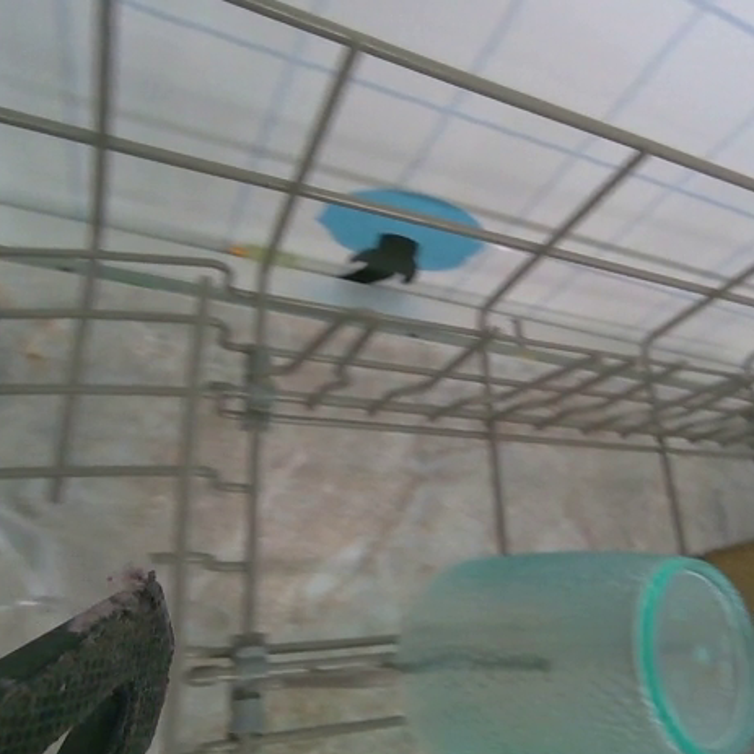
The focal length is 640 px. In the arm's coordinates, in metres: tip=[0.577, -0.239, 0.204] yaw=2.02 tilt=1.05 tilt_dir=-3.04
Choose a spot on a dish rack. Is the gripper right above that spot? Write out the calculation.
Dish rack: pixel (487, 383)
Where the gripper would land: (241, 676)
Gap right in the image ≈ 0.114 m
Gap up in the image ≈ 0.154 m
Image right, in the arm's axes = (cos(yaw), sin(yaw)) = (cos(2.02), sin(2.02)) = (-0.434, 0.901)
Image up, in the arm's axes = (-sin(yaw), cos(yaw)) = (-0.901, -0.434)
Move = gap right * image right + gap up * image up = 0.114 * (-0.434, 0.901) + 0.154 * (-0.901, -0.434) = (-0.188, 0.036) m
New position = tip + move = (0.577, -0.239) + (-0.188, 0.036) = (0.389, -0.203) m
Distance to move = sqrt((-0.188)^2 + 0.036^2) = 0.191 m
Lined up (within 0.02 m)? 0.191 >= 0.02, so no
